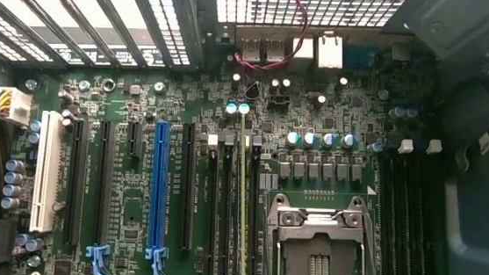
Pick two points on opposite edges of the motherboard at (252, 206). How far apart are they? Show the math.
Physical span ≈ 26.6 cm
Opposite edges: (15, 218), (380, 201)
Span in the image = √((380 - 15)² + (218 - 201)²) = 365 px
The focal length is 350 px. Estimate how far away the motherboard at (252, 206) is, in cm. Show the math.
Distance from the camera = focal length · physical span / span in the image = 350 · 26.6 / 365 = 25.5 cm
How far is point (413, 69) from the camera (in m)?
0.27
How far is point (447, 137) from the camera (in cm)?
24.9
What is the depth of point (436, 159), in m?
0.25
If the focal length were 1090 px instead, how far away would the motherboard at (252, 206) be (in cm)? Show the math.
Distance from the camera = focal length · physical span / span in the image = 1090 · 26.6 / 365 = 79.4 cm
